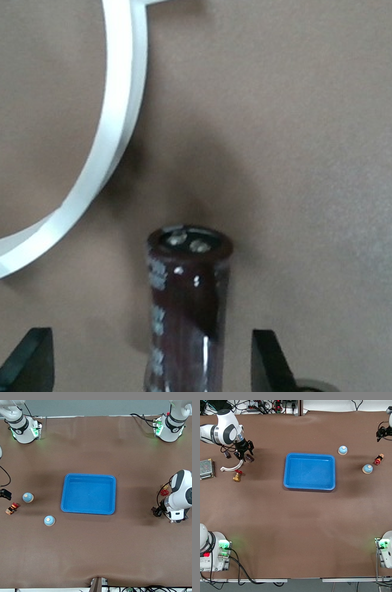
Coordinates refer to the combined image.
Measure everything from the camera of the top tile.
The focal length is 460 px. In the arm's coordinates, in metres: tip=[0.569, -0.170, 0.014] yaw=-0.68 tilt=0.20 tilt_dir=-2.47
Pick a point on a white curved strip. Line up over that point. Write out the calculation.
White curved strip: pixel (94, 162)
Going straight down, the gripper lands at: (151, 364)
Offset right in the picture ~ -0.013 m
Offset up in the picture ~ 0.075 m
Picture right, in the arm's axes = (cos(yaw), sin(yaw)) = (cos(-0.68), sin(-0.68)) = (0.778, -0.629)
Picture up, in the arm's axes = (-sin(yaw), cos(yaw)) = (0.629, 0.778)
Move = offset right * picture right + offset up * picture up = -0.013 * (0.778, -0.629) + 0.075 * (0.629, 0.778) = (0.037, 0.067) m
Target = tip + move = (0.569, -0.170) + (0.037, 0.067) = (0.606, -0.103) m
Length of the move = sqrt(0.037**2 + 0.067**2) = 0.077 m
Lined up before moving (within 0.02 m)? 0.077 >= 0.02, so no
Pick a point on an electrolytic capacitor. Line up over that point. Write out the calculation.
Electrolytic capacitor: pixel (187, 318)
Going straight down, the gripper lands at: (151, 364)
Offset right in the picture ~ 0.014 m
Offset up in the picture ~ 0.024 m
Picture right, in the arm's axes = (cos(yaw), sin(yaw)) = (cos(-0.68), sin(-0.68)) = (0.778, -0.629)
Picture up, in the arm's axes = (-sin(yaw), cos(yaw)) = (0.629, 0.778)
Move = offset right * picture right + offset up * picture up = 0.014 * (0.778, -0.629) + 0.024 * (0.629, 0.778) = (0.026, 0.010) m
Target = tip + move = (0.569, -0.170) + (0.026, 0.010) = (0.595, -0.160) m
Length of the move = sqrt(0.026**2 + 0.010**2) = 0.028 m
Lined up before moving (within 0.02 m)? 0.028 >= 0.02, so no
